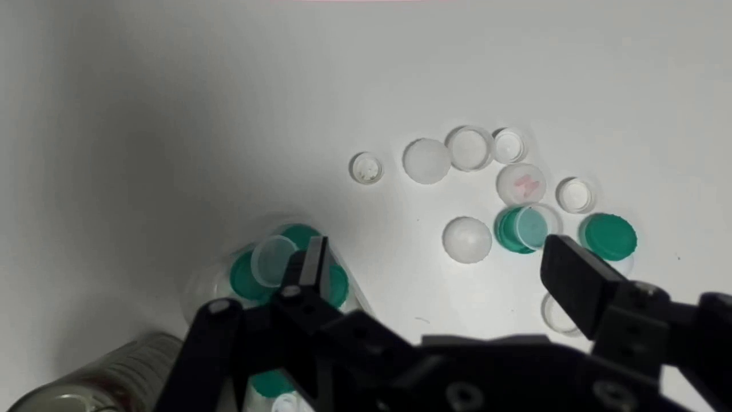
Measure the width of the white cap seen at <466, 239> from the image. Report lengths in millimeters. Roughly 43 mm.
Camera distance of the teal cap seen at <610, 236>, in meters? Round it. Approximately 0.34 m.
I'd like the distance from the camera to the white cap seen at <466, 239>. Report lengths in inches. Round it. It's about 13 in away.
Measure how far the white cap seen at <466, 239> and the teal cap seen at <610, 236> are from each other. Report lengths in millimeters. My estimate is 125 mm.
